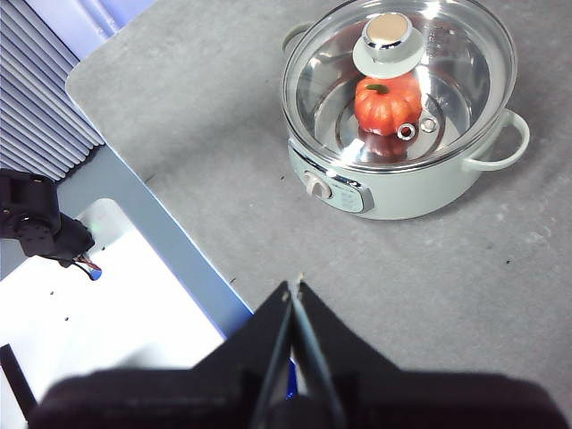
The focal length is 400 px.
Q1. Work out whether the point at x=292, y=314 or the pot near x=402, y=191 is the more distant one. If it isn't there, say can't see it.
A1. the pot near x=402, y=191

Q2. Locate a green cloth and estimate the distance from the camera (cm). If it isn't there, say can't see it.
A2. can't see it

